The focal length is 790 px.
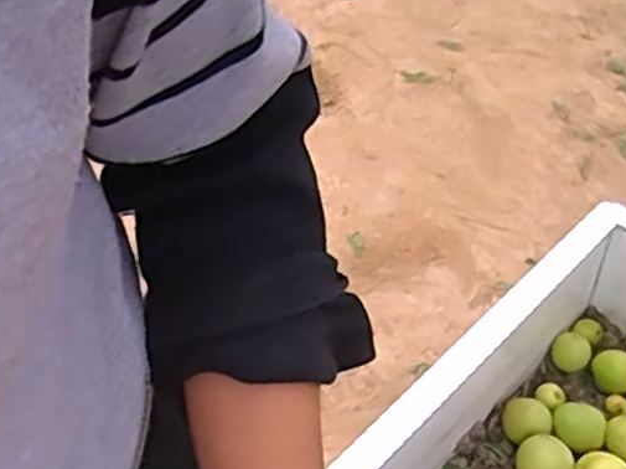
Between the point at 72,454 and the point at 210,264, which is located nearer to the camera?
the point at 72,454

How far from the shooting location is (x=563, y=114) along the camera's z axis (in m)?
1.818

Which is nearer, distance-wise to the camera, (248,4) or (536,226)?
(248,4)

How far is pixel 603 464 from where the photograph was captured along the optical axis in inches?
20.24

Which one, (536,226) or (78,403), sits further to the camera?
(536,226)

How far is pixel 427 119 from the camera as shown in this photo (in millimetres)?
1783

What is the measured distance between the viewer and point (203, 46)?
0.287 m

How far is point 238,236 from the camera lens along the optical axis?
325mm

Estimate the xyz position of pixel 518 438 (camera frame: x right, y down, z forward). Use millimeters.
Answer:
(142, 141, 545)

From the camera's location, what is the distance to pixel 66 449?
0.947 feet

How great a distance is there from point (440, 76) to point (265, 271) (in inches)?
65.73

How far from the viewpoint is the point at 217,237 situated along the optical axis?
328 mm

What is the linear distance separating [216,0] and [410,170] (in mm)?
1416

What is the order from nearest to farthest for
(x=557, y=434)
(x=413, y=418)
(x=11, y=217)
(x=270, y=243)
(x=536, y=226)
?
1. (x=11, y=217)
2. (x=270, y=243)
3. (x=413, y=418)
4. (x=557, y=434)
5. (x=536, y=226)

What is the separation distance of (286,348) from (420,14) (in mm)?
1863

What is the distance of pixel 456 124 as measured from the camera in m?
1.803

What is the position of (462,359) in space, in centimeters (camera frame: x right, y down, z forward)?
(9.6, 7.9, 50.3)

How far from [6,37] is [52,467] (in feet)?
0.542

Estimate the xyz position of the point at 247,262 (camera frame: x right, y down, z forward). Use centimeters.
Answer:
(-2.7, 1.1, 32.3)

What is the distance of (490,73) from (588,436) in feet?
4.924

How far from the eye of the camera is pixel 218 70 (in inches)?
11.73

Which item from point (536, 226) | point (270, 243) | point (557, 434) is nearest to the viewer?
point (270, 243)

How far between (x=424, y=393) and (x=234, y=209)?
0.220 metres
